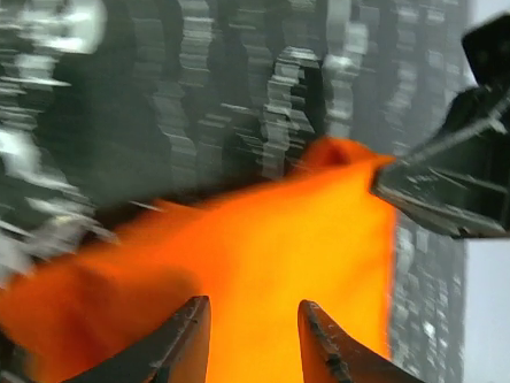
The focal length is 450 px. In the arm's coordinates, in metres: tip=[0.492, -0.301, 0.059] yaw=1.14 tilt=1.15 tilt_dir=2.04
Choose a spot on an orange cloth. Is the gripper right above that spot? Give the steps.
Orange cloth: pixel (262, 249)
Where the gripper would land: (159, 299)
Offset right in the image ≈ 0.035 m
Offset up in the image ≈ 0.019 m
Image right, in the arm's axes = (cos(yaw), sin(yaw)) = (cos(1.14), sin(1.14)) = (0.418, 0.909)
Image up, in the arm's axes = (-sin(yaw), cos(yaw)) = (-0.909, 0.418)
Move = offset right × image right + offset up × image up = 0.035 × (0.418, 0.909) + 0.019 × (-0.909, 0.418) = (-0.003, 0.040) m
Goal = tip + move = (0.492, -0.301) + (-0.003, 0.040) = (0.489, -0.261) m
Length of the move = √((-0.003)² + 0.040²) = 0.040 m
Lined up (within 0.02 m)? 0.040 ≥ 0.02, so no
